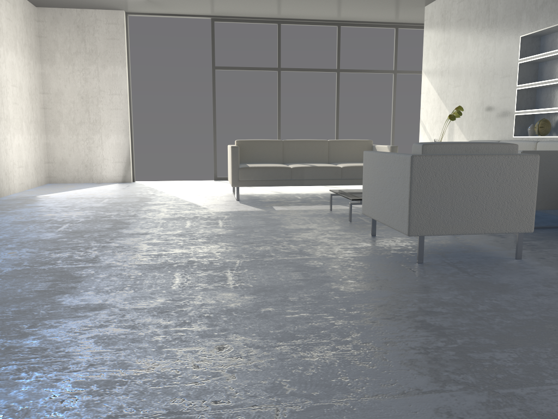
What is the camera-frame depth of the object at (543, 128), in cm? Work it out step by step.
Edge pixels: (542, 118), (542, 136)
True size parallel to the image plane: about 16.8 cm
Size in pixels = 136 - 118 = 18 px
Focal length: about 480 px
Depth = focal length * true size / size in pixels = 480 * 16.8 / 18 = 448.0 cm
